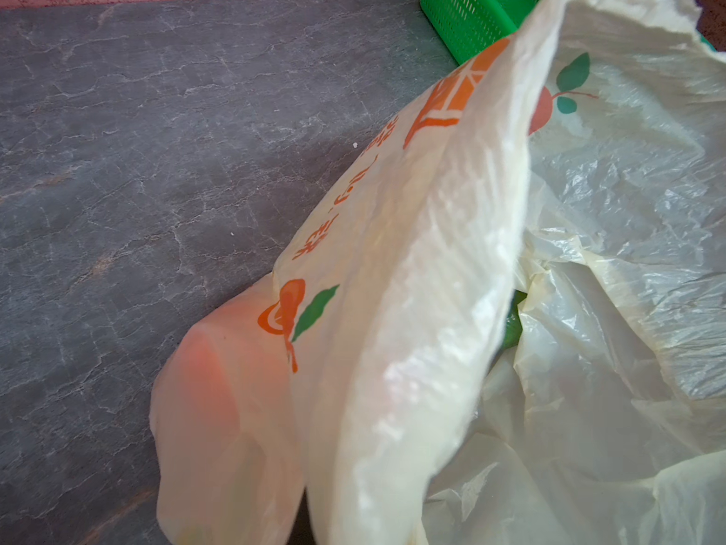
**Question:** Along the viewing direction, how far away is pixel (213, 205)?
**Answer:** 29 centimeters or so.

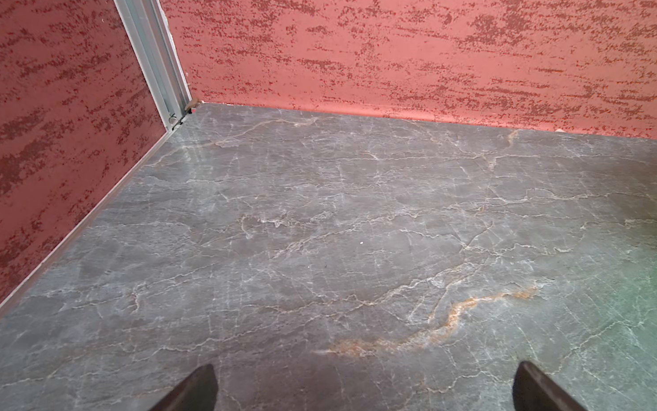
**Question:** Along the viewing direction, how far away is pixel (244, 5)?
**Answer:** 38 centimeters or so.

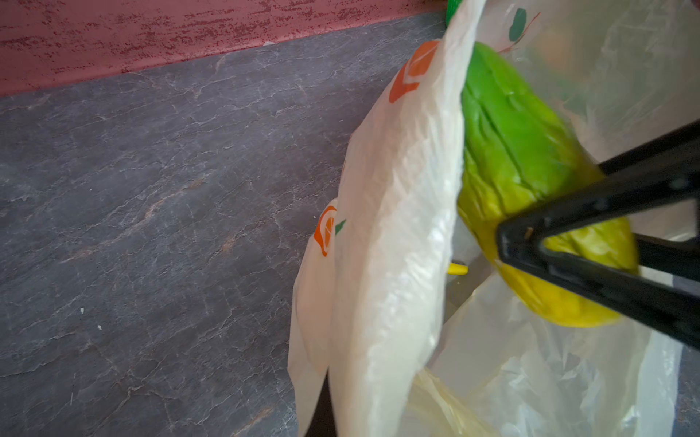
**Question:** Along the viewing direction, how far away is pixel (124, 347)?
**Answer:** 25 centimeters or so.

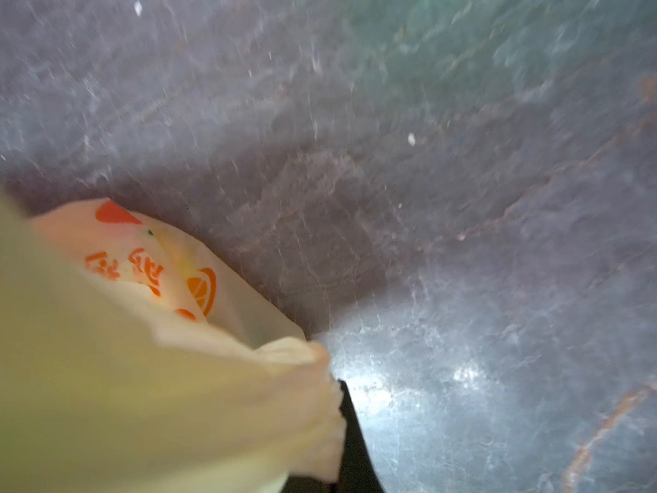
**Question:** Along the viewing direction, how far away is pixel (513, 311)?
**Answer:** 16 centimeters or so.

